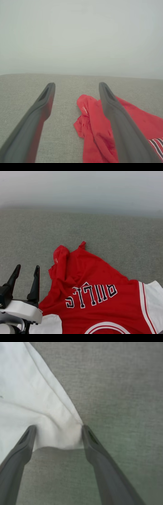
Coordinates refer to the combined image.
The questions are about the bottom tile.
[INFO] nearer to lens (the point at (15, 483) / the white sleeve near (0, 397)): point at (15, 483)
[INFO] range to the point at (152, 447) (cm): 11.1
[INFO] the point at (96, 424) range from camera (cm): 10.6
[INFO] nearest pick (the point at (15, 496), the point at (104, 351)): point at (15, 496)
[INFO] est. distance the white sleeve near (0, 397) to the point at (15, 496) (cm): 8.5
[INFO] camera depth of the point at (127, 420) (cm): 10.8
